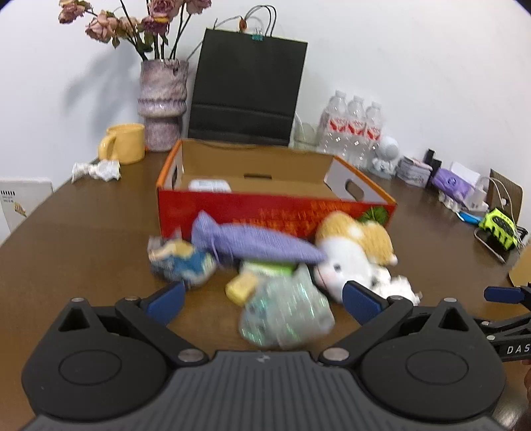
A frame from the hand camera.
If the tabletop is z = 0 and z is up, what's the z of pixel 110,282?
Its height is 0 cm.
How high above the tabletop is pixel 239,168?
Its height is 2 cm.
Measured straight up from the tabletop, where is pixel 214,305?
It's 0 cm up.
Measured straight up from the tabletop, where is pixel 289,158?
Its height is 5 cm.
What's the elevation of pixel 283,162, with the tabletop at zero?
It's 4 cm up.
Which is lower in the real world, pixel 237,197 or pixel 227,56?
It's pixel 237,197.
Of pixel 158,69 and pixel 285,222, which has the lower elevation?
Pixel 285,222 is lower.
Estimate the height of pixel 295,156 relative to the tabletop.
It's 6 cm up.
